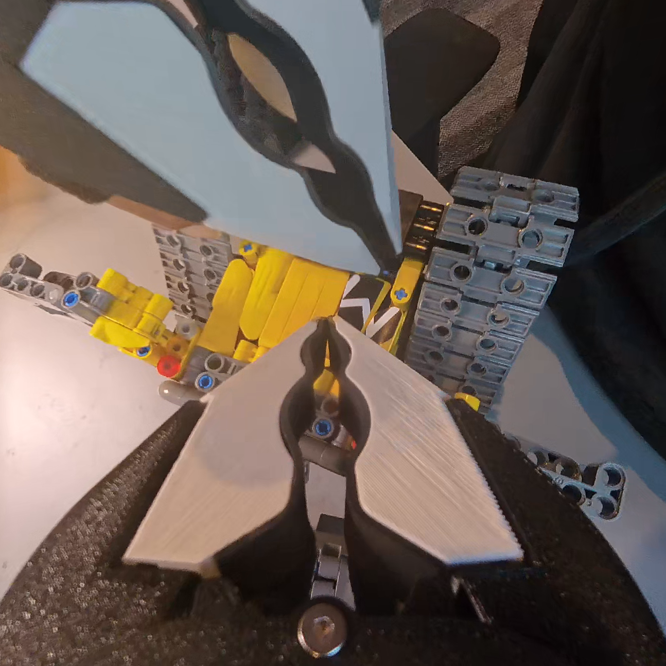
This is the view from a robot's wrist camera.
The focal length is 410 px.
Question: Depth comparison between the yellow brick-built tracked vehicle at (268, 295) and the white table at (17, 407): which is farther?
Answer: The white table.

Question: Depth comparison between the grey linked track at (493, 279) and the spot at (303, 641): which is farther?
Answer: The grey linked track at (493, 279).

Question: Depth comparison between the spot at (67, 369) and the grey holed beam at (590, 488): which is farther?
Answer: The spot at (67, 369).

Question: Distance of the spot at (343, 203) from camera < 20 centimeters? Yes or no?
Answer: Yes.

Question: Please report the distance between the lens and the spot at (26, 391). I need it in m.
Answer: 0.278 meters.

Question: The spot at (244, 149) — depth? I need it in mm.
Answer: 98 millimeters.

